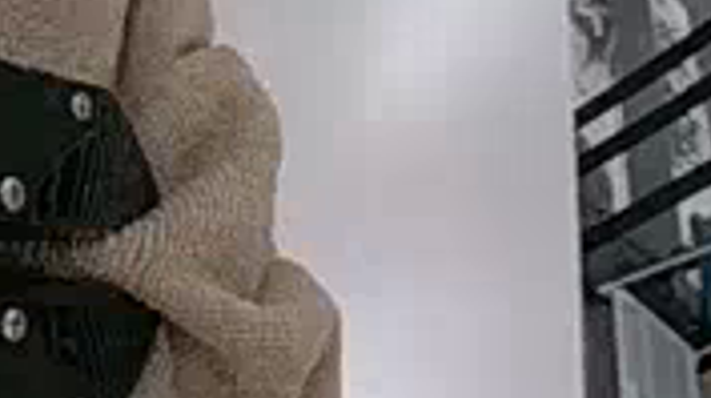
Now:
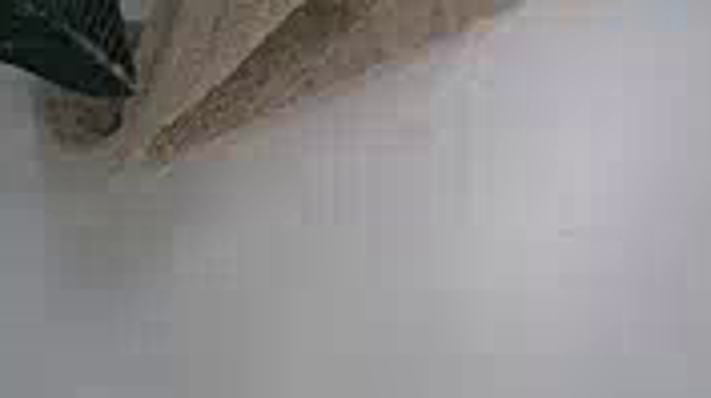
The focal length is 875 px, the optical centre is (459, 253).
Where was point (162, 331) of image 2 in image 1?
out of view
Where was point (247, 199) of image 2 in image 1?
out of view
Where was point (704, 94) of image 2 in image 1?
out of view
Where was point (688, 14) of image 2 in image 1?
[355, 371]
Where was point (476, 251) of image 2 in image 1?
out of view
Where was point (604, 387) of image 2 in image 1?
out of view
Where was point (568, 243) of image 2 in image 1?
out of view
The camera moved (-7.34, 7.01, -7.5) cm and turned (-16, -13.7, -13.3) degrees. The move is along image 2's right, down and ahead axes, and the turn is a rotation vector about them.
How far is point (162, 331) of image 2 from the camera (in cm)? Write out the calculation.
In image 1: out of view, so can't triangulate
Depth ≈ 27.2 cm
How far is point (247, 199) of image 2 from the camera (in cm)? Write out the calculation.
In image 1: out of view, so can't triangulate
Depth ≈ 29.4 cm
